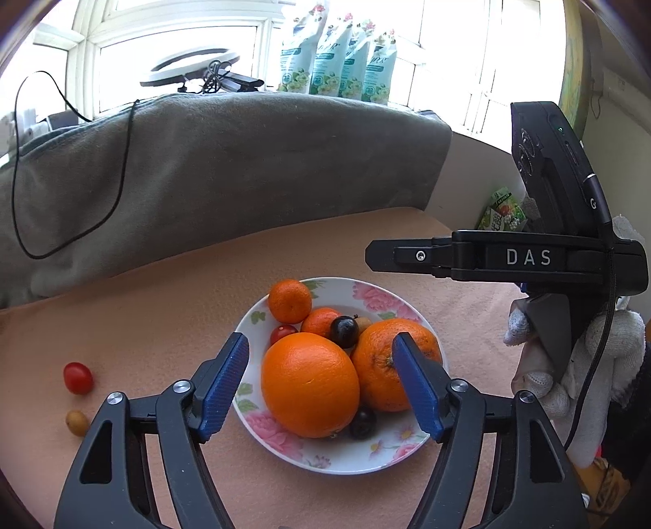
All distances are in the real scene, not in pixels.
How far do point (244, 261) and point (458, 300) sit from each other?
27.5cm

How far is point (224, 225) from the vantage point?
0.906 feet

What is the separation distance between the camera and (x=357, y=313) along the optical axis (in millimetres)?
242

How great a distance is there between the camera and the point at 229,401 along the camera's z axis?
8.5 centimetres

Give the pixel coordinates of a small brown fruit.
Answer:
[76, 422]

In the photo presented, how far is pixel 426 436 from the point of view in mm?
139

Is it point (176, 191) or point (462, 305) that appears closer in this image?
point (176, 191)

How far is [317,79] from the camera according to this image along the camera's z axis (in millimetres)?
391

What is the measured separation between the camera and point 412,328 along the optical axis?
0.559 feet

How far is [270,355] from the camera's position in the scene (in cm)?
15.7

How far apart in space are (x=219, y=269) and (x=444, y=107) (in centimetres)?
176.8

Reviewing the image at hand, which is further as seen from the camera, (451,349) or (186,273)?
(186,273)

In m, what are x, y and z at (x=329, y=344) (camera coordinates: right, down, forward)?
(0.006, 0.049, 0.161)

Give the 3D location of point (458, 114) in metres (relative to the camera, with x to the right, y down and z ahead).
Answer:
(1.012, -1.149, 1.370)

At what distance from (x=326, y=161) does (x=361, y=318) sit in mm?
204

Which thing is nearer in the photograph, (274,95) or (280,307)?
(280,307)

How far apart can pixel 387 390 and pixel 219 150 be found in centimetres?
25.8

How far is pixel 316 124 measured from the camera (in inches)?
10.24

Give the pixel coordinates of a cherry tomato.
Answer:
(77, 377)
